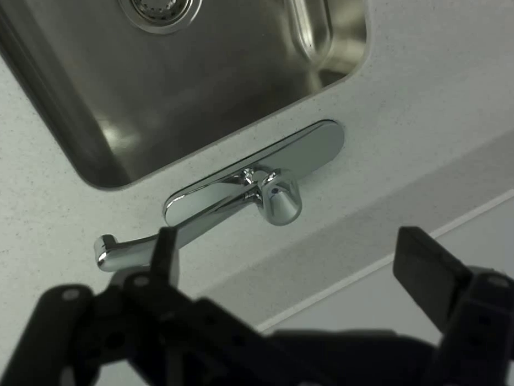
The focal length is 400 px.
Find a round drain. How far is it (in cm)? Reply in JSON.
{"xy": [159, 10], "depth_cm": 57.3}
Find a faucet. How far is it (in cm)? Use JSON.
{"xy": [260, 188], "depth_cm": 47.4}
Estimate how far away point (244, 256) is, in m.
0.594
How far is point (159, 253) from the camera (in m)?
0.133
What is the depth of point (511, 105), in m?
0.607
